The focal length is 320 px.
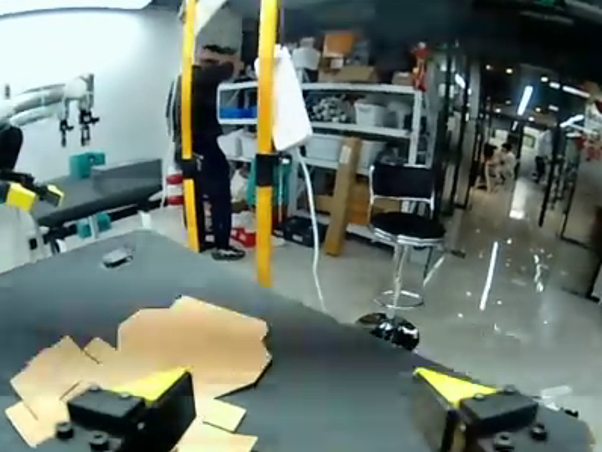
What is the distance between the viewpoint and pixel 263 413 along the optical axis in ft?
1.114

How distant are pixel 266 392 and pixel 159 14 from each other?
12.948 ft

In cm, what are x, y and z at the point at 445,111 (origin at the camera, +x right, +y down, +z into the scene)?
(120.8, -98.9, 235.6)

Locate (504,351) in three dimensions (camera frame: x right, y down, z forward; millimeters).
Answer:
(1186, 701, 1455)

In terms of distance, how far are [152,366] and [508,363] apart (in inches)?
69.54

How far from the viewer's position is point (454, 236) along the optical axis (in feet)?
10.636

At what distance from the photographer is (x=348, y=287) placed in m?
2.122

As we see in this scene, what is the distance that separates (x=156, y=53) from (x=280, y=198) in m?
2.240

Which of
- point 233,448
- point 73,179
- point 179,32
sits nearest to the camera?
point 233,448

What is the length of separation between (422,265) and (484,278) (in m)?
0.567

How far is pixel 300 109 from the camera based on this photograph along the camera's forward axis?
67.2cm

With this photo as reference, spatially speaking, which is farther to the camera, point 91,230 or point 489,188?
point 489,188

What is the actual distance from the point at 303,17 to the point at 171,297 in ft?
11.541

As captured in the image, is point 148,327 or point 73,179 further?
point 73,179

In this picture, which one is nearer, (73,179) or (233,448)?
(233,448)

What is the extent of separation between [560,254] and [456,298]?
91.24 inches

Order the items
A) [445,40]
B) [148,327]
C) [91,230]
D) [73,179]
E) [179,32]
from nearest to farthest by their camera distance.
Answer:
1. [148,327]
2. [73,179]
3. [91,230]
4. [445,40]
5. [179,32]

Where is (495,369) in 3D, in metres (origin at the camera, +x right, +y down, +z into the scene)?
(1.043, 0.742, 1.329)

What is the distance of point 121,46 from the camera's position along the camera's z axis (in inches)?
101.52

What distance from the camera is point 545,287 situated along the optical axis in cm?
217.9

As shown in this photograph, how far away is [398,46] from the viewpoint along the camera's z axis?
2.148 metres

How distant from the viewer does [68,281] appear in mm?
578

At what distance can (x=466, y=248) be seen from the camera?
2.917 meters
